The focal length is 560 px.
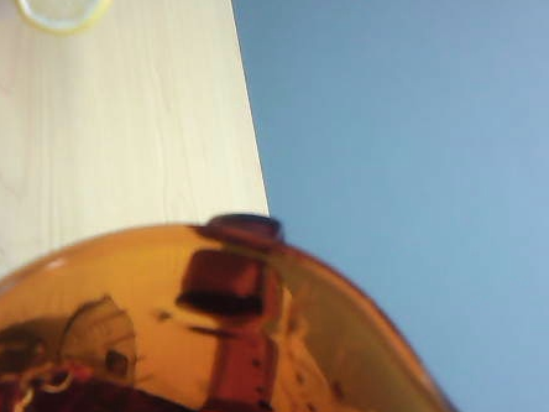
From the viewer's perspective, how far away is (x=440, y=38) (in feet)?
2.041

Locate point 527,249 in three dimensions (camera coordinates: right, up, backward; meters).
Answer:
(0.248, -0.043, -0.561)

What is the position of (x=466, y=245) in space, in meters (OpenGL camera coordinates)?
(0.198, -0.041, -0.587)

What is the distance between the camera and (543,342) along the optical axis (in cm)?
54.6

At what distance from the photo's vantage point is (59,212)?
1.262 ft

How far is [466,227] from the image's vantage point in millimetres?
589

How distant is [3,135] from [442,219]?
0.431 metres

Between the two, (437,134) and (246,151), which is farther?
(246,151)

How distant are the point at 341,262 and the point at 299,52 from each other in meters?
0.265

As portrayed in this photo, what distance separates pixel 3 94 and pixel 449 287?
45.2 centimetres

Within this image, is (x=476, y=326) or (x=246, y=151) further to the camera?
(x=246, y=151)

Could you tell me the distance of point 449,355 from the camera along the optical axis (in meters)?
0.582

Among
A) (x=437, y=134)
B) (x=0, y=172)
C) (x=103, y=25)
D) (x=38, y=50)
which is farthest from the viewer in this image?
(x=437, y=134)

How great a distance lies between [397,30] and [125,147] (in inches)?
13.85

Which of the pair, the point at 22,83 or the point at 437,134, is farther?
the point at 437,134

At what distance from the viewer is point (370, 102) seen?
652 mm

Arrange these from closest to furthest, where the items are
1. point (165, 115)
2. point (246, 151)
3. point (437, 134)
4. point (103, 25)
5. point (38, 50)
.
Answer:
point (38, 50) → point (103, 25) → point (165, 115) → point (437, 134) → point (246, 151)

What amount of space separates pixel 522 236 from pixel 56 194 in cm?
43.6

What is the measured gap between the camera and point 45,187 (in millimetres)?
377

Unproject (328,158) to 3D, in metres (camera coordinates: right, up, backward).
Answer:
(0.064, 0.056, -0.668)

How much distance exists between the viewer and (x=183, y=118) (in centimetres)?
56.8

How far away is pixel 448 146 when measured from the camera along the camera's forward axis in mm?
606

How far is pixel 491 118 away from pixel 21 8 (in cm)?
46.3
